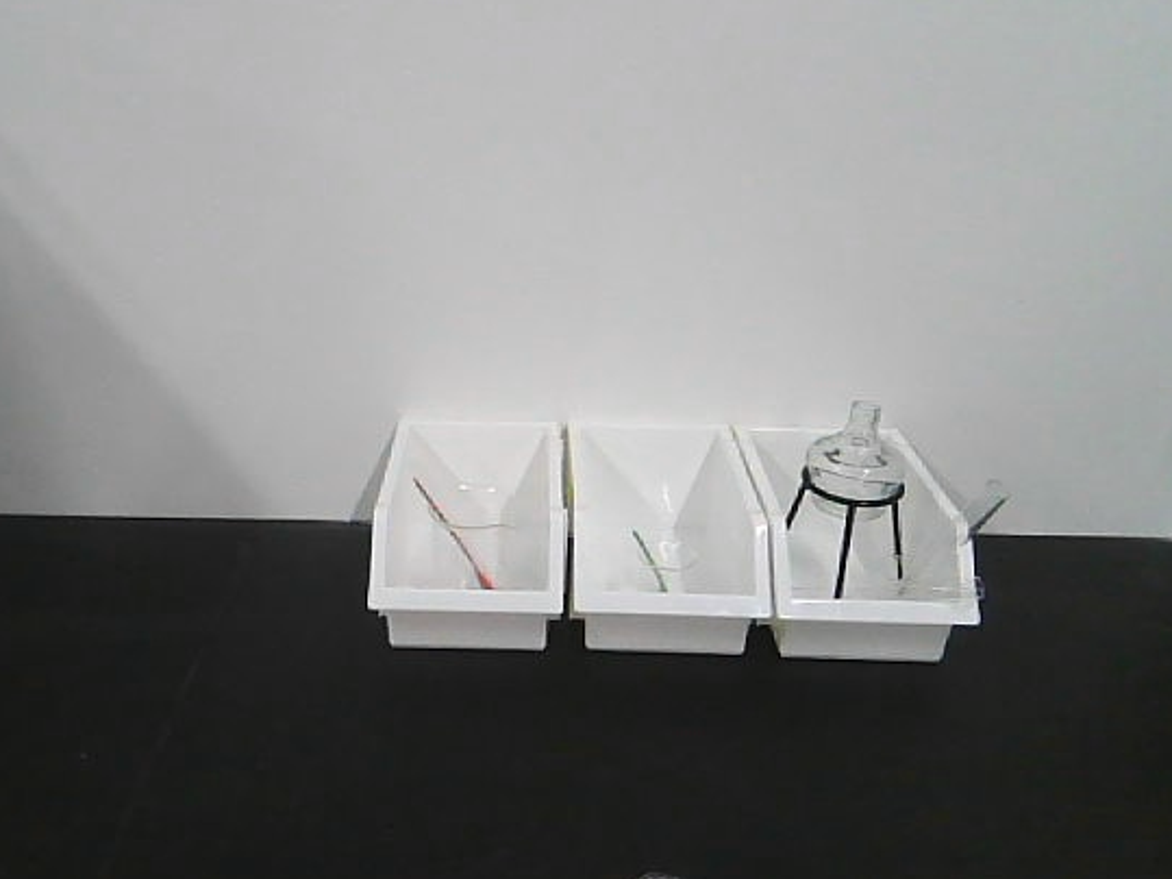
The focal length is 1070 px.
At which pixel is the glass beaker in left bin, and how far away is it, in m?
(470, 516), 1.043 m
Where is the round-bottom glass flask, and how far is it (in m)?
(849, 471), 0.920 m
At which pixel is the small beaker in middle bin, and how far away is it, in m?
(657, 573), 0.967 m
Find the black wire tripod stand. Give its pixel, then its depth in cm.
(894, 499), 94.5 cm
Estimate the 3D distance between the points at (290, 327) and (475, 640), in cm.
34.3
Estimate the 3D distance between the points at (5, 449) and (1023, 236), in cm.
97.8
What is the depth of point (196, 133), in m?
0.93
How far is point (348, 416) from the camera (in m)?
1.03
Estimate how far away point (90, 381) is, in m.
1.03
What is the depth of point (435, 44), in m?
0.89
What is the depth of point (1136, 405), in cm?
99.6
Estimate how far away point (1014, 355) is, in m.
0.99
